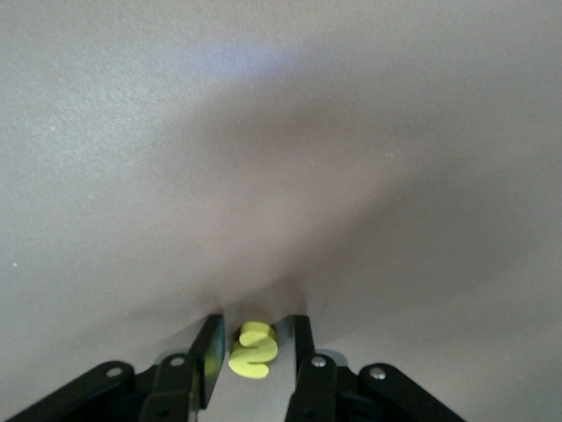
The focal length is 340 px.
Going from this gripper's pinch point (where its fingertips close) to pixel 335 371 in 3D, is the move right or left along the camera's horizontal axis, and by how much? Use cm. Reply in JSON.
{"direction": "right", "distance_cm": 2.8}

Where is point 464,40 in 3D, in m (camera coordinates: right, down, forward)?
(0.070, -0.066, 0.130)

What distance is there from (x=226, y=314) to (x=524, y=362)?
0.155 meters

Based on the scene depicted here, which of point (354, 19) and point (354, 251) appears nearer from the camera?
point (354, 19)

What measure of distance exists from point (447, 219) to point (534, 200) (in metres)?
0.040

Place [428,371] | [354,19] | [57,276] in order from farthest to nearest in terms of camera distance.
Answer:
[428,371] > [57,276] > [354,19]

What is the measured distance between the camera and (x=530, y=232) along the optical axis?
15.4 cm

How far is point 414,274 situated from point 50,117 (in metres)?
0.166

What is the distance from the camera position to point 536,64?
0.440 ft

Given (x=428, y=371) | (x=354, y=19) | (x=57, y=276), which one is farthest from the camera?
(x=428, y=371)

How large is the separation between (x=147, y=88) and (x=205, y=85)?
2.2cm

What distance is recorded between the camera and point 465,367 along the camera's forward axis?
0.173m

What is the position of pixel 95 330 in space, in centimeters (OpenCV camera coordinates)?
(-8.6, 5.4, 15.4)

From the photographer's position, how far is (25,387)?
0.160m

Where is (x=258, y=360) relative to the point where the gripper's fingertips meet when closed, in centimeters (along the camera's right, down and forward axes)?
(0.0, 0.6, -1.2)

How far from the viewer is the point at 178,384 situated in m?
0.105

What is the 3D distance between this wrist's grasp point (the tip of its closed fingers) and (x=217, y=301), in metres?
0.029

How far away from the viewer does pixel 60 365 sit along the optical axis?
15.8 centimetres

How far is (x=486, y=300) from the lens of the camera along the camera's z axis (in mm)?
162

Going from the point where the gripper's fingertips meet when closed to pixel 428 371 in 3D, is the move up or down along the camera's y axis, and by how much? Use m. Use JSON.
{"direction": "down", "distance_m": 0.021}

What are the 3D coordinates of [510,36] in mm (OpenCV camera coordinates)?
(88, -68, 131)

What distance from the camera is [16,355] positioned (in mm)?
155

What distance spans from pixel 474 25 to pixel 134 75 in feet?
0.429

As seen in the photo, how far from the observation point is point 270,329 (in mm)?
155

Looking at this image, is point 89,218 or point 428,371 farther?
point 428,371

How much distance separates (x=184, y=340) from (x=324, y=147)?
0.109m
